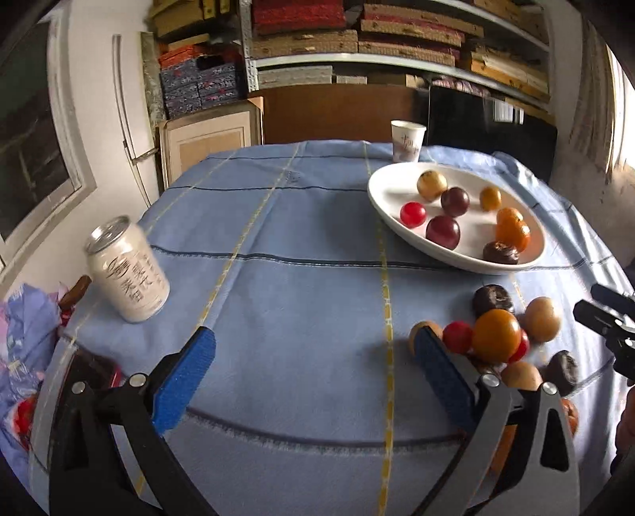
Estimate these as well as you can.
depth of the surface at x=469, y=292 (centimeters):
20
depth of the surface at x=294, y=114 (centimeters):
111
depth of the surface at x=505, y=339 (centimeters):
12
